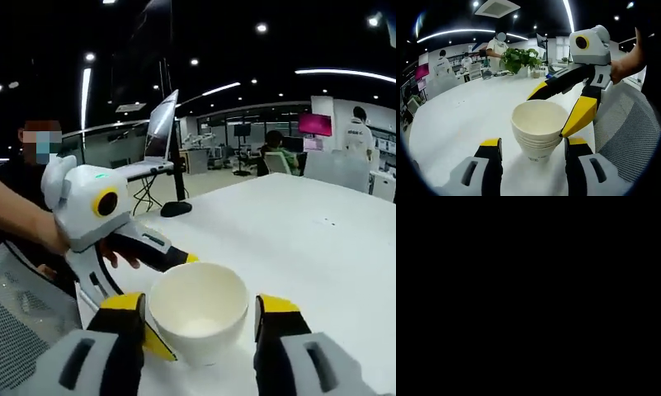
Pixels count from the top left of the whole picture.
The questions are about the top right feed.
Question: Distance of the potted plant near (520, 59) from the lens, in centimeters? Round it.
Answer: About 67 centimeters.

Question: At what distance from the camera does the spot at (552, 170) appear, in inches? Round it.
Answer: Estimated at 5 inches.

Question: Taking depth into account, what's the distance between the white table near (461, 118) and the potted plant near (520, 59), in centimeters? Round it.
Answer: My estimate is 62 centimeters.

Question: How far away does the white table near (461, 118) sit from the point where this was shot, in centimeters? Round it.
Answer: Roughly 25 centimeters.

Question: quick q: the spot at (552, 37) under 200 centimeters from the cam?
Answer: No

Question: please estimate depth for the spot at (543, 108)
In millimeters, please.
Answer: Depth: 127 millimeters.

